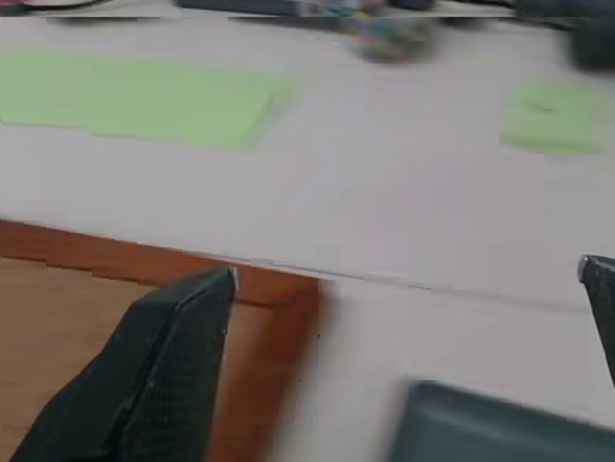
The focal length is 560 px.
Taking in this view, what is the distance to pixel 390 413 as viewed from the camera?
173 millimetres

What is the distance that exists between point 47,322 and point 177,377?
147 millimetres

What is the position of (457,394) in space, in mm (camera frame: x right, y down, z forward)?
(48, 53, 175)

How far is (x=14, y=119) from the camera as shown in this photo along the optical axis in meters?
0.333

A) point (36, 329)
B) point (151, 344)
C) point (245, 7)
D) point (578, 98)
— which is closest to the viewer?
point (151, 344)

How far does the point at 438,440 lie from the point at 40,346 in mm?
133

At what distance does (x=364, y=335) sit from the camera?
0.647ft

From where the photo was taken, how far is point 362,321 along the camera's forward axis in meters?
0.202

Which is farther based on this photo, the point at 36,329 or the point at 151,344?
the point at 36,329

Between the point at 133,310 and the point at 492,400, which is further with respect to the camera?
the point at 492,400

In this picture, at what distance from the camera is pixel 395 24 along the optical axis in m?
0.372

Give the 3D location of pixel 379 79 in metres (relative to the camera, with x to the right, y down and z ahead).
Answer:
(0.047, -0.097, 0.352)

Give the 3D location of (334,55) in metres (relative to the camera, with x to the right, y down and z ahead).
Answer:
(0.019, -0.121, 0.381)

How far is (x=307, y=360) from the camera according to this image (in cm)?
19.0

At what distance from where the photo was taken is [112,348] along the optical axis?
0.070 meters

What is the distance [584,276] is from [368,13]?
32.7cm

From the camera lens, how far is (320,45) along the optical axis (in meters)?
0.395

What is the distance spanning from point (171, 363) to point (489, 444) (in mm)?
124

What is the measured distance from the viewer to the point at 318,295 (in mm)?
211

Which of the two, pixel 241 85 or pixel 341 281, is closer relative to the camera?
pixel 341 281

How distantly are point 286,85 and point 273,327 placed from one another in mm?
197

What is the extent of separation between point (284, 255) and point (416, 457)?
9.8cm

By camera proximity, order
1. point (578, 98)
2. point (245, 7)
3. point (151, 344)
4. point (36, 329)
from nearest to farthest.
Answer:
point (151, 344)
point (36, 329)
point (578, 98)
point (245, 7)
